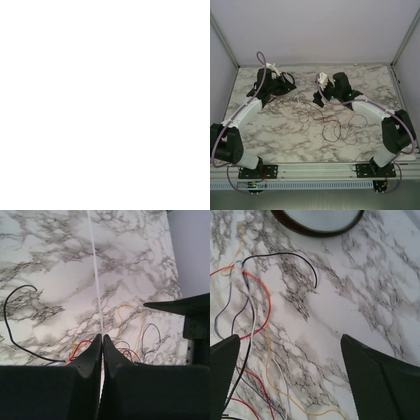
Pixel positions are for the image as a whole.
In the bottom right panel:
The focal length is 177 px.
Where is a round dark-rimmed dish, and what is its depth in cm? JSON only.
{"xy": [317, 230], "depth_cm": 33.4}
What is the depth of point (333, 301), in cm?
32.8
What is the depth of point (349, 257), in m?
0.353
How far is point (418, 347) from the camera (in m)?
0.318
